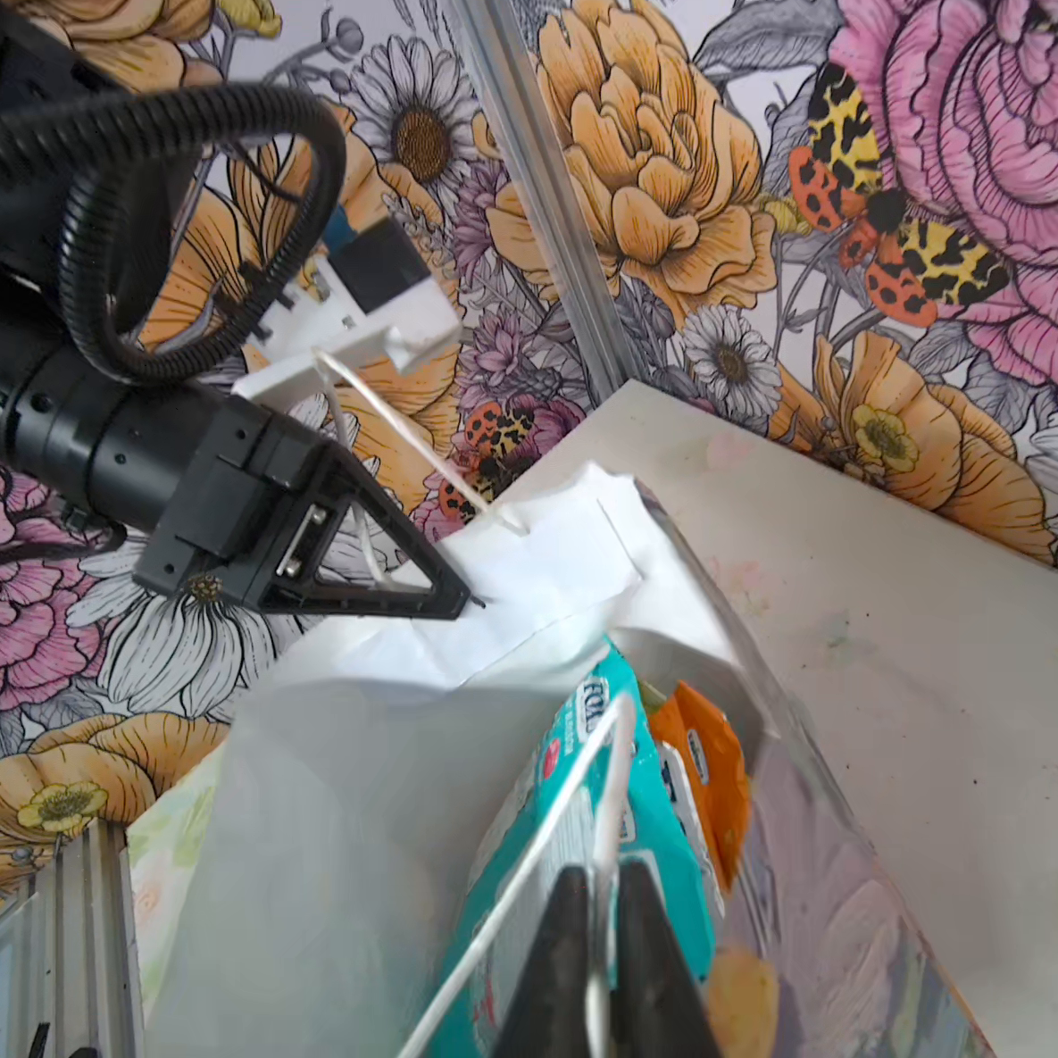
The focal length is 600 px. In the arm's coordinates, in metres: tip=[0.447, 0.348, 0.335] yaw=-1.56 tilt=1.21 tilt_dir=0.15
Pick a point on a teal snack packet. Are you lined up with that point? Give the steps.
Teal snack packet: pixel (494, 981)
Going straight down, the gripper lands at: (806, 1048)
Offset right in the image ≈ -0.006 m
Offset up in the image ≈ -0.014 m (measured in the arm's xy plane; from this camera angle, the point appears above the landing spot)
Image right, in the arm's axes = (cos(yaw), sin(yaw)) = (cos(-1.56), sin(-1.56)) = (0.011, -1.000)
Image up, in the arm's axes = (-sin(yaw), cos(yaw)) = (1.000, 0.011)
Move = offset right · image right + offset up · image up = -0.006 · (0.011, -1.000) + (-0.014) · (1.000, 0.011) = (-0.014, 0.006) m
New position = tip + move = (0.447, 0.348) + (-0.014, 0.006) = (0.433, 0.354) m
Distance to move = √((-0.014)² + 0.006²) = 0.015 m
Lined up (within 0.02 m)? 0.015 < 0.02, so yes
